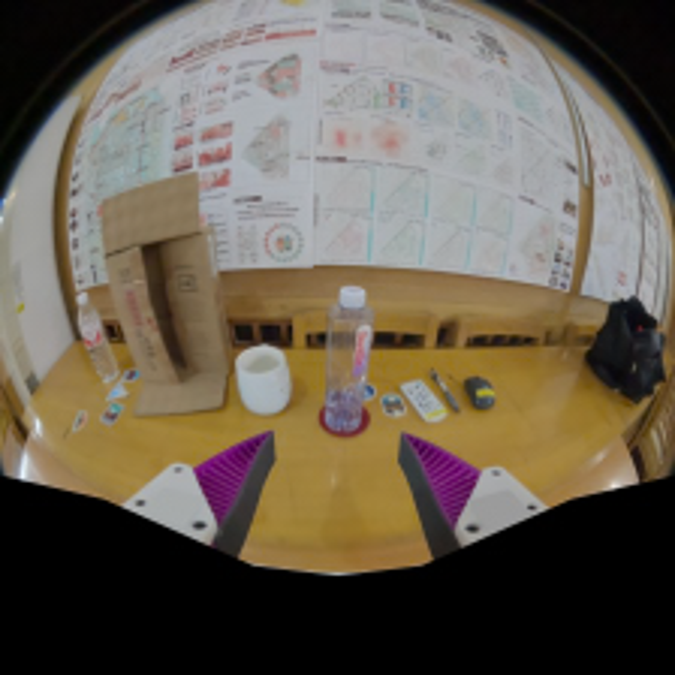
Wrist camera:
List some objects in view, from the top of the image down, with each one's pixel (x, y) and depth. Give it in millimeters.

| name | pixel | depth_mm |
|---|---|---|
| cardboard box | [167, 293] | 428 |
| clear plastic bottle | [351, 320] | 313 |
| wooden chair | [390, 326] | 643 |
| wooden chair | [465, 332] | 648 |
| white ceramic mug | [263, 378] | 388 |
| small sticker card | [119, 390] | 436 |
| white remote control | [420, 393] | 494 |
| small sticker card | [393, 405] | 476 |

